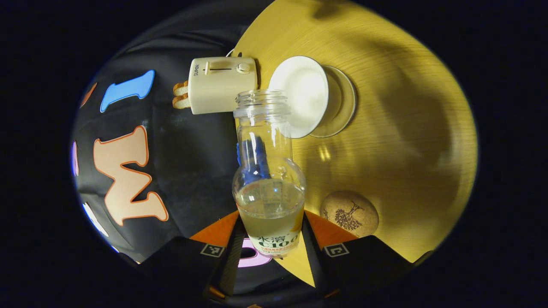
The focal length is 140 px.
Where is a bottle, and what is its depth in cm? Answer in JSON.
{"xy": [269, 183], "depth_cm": 8.7}
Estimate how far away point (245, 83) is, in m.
0.238
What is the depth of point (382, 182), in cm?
9.8
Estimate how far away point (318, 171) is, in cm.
17.3
